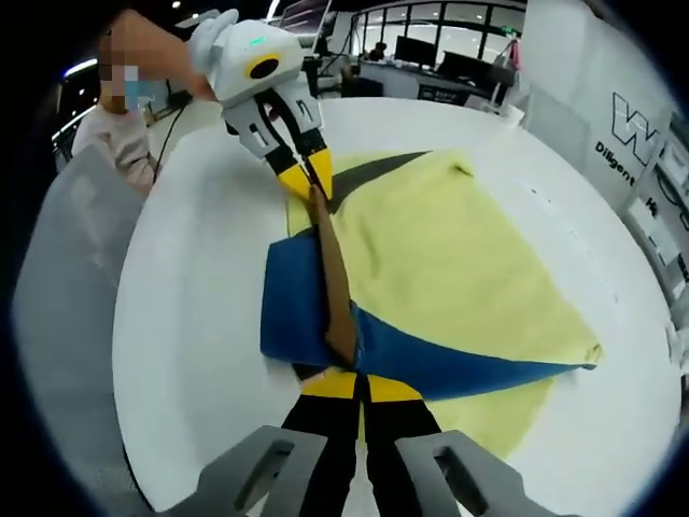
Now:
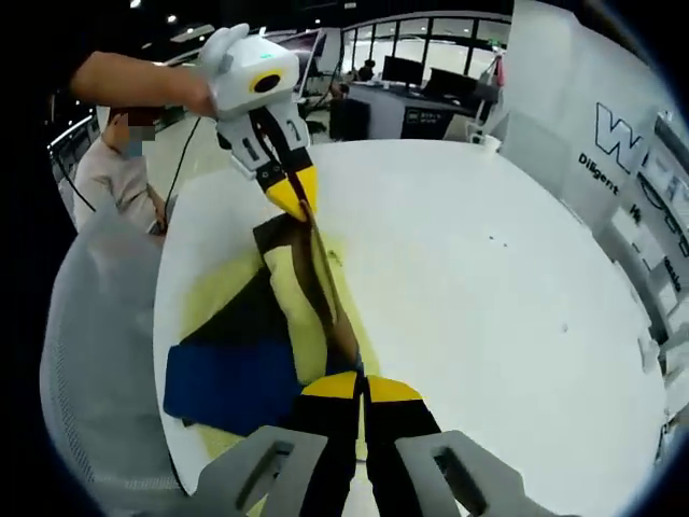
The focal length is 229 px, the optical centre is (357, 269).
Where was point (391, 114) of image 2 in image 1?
[405, 92]
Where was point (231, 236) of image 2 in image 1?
[225, 174]
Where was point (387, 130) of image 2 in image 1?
hidden
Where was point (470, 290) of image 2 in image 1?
[525, 241]
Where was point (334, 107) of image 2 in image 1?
[345, 87]
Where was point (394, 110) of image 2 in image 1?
[408, 88]
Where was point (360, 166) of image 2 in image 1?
[379, 115]
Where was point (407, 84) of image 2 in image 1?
[420, 65]
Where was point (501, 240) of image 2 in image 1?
[542, 198]
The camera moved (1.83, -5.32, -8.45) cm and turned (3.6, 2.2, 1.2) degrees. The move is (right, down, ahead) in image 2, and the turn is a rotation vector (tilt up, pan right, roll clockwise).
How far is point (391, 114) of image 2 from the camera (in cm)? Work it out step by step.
In image 1: (405, 92)
Lens distortion: too large to triangulate
Depth ≈ 182.5 cm
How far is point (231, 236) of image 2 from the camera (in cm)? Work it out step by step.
In image 1: (225, 174)
Lens distortion: too large to triangulate
Depth ≈ 33.3 cm
